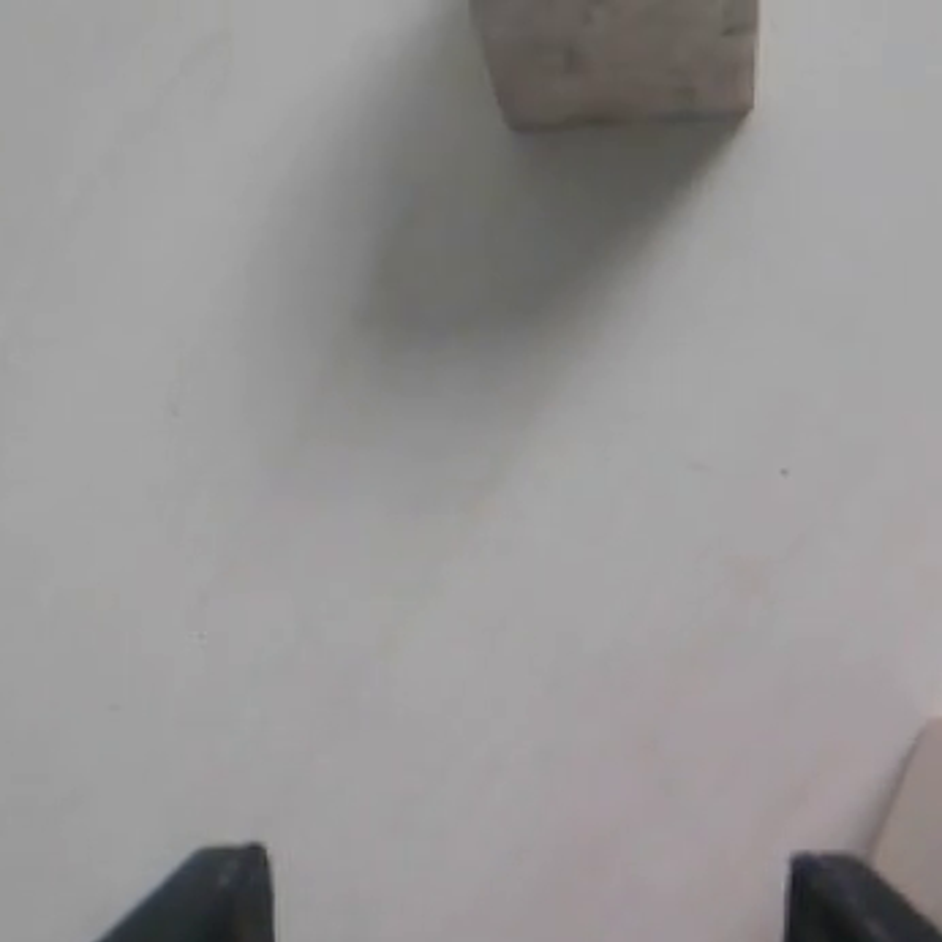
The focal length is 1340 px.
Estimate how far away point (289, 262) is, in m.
0.22
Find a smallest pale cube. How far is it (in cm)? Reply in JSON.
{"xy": [573, 61], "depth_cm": 19.3}
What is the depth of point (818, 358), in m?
0.20
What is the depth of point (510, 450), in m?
0.21
